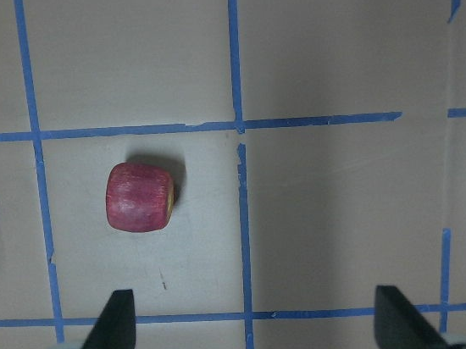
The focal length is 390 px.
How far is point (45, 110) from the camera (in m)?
0.458
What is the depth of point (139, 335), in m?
0.499
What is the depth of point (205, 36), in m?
0.440
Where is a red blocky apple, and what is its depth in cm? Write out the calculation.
Position in the image: (139, 187)
Endpoints: (139, 163), (139, 231)
Span in pixels = 231 - 163 = 68 px
Real span ~ 7.2 cm
Depth = focal length * real span / span in pixels = 390 * 7.2 / 68 = 41.3 cm
